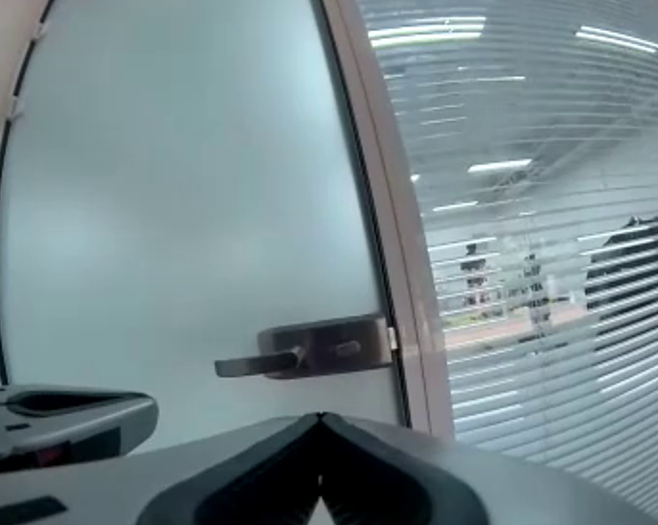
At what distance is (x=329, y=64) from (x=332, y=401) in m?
0.515

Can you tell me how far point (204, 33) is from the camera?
0.464m

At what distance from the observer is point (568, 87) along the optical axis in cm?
35.9

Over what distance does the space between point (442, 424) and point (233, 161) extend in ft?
1.559

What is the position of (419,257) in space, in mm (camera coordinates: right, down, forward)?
(113, -6, 354)

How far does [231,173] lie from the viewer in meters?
0.419

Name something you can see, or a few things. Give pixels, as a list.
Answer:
- handle (298, 347)

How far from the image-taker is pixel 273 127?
0.418 metres

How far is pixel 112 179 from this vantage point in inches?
17.71

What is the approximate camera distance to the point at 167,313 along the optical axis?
40.9cm

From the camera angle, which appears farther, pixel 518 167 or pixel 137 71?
pixel 137 71

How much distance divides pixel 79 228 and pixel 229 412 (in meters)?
0.443

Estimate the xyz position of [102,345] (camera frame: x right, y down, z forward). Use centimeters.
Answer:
(-40.0, 14.5, 42.0)

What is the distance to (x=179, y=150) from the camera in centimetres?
43.6

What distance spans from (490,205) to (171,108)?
545 millimetres

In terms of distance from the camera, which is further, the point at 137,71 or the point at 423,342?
the point at 137,71

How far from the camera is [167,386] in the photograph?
1.307 ft

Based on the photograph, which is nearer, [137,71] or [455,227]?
[455,227]
